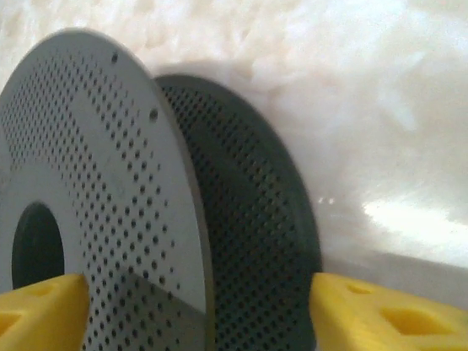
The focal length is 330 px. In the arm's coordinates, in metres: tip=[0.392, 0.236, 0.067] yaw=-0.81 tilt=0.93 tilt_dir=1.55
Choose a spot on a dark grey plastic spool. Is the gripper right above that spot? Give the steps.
Dark grey plastic spool: at (259, 215)
Spot straight below the gripper: (200, 290)
Error right in the picture ≈ -0.013 m (measured parallel to the ground, though from here the point appears right of the landing spot)
Error up in the picture ≈ 0.021 m
Picture right, in the arm's axes = (cos(yaw), sin(yaw)) = (cos(-0.81), sin(-0.81)) = (0.689, -0.724)
Picture up, in the arm's axes = (-sin(yaw), cos(yaw)) = (0.724, 0.689)
Move = error right × picture right + error up × picture up = -0.013 × (0.689, -0.724) + 0.021 × (0.724, 0.689) = (0.006, 0.024) m
Goal = tip + move = (0.392, 0.236) + (0.006, 0.024) = (0.398, 0.260) m
Length of the move = √(0.006² + 0.024²) = 0.025 m
Lined up (within 0.02 m)? 0.025 ≥ 0.02, so no
